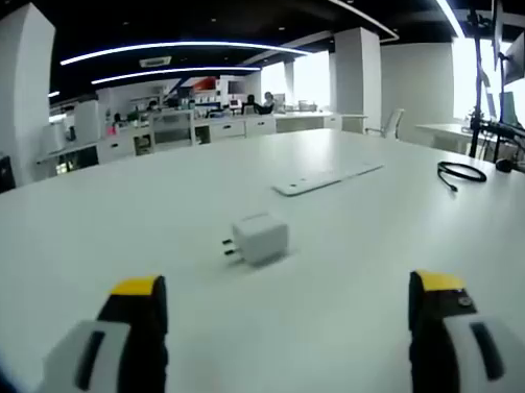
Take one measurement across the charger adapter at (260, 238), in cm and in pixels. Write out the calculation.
Real size ~ 5.1 cm
Opposite edges: (236, 246), (288, 230)
Size in the image = sqrt((288 - 236)**2 + (246 - 230)**2) = 54 px
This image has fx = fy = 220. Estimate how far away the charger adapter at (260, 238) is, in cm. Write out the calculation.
Depth = focal length * real size / size in the image = 220 * 5.1 / 54 = 20.8 cm
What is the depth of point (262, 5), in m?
3.04
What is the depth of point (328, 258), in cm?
21.0
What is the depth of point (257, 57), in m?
6.31
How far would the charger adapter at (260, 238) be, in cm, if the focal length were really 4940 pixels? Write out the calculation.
Depth = focal length * real size / size in the image = 4940 * 5.1 / 54 = 466.6 cm
